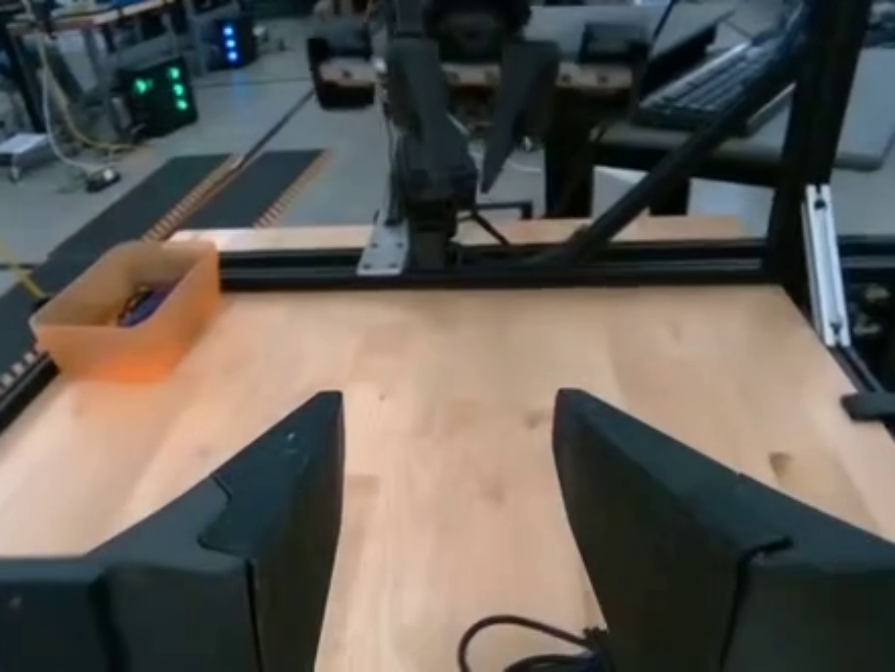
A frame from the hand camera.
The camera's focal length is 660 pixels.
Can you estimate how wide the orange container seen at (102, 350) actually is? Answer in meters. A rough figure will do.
0.20 m
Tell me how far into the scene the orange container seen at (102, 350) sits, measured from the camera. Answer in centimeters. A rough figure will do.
61 cm
